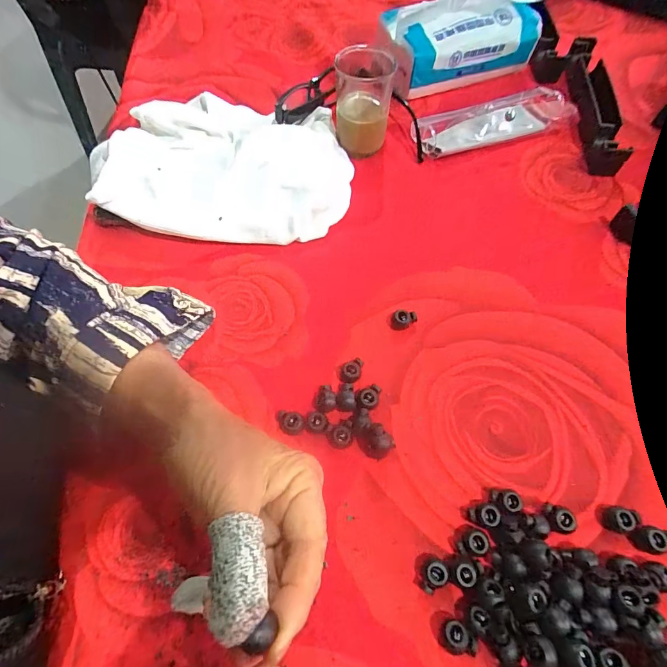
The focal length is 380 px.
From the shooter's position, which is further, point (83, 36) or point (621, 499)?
point (83, 36)

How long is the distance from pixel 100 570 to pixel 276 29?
1.981ft

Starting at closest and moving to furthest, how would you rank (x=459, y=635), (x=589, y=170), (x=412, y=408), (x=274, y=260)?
(x=459, y=635) → (x=412, y=408) → (x=274, y=260) → (x=589, y=170)

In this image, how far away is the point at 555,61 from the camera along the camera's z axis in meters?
0.420

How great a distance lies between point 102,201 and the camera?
12.80 inches

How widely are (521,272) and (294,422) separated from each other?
0.226m

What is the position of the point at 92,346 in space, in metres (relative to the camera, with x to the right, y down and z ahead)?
(-0.148, 0.008, 0.232)

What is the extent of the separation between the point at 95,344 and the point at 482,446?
26.0 centimetres

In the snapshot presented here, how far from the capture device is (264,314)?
0.307 m

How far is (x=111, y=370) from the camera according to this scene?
0.228m

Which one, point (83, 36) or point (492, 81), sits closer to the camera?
point (492, 81)

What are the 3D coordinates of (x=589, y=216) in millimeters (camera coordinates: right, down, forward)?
(236, -108, 348)

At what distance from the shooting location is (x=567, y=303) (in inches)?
12.07

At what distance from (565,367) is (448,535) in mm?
148

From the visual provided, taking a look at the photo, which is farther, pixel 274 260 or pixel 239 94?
pixel 239 94

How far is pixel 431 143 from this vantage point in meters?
0.382

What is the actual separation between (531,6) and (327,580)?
0.547 m

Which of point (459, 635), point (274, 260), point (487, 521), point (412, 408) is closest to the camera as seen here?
point (459, 635)

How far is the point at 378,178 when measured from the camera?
365mm

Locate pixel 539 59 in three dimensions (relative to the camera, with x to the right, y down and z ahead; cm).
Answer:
(23.3, -30.9, 42.7)

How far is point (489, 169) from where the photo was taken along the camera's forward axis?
370 mm

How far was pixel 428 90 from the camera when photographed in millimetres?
414

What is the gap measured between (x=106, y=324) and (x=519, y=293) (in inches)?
12.16
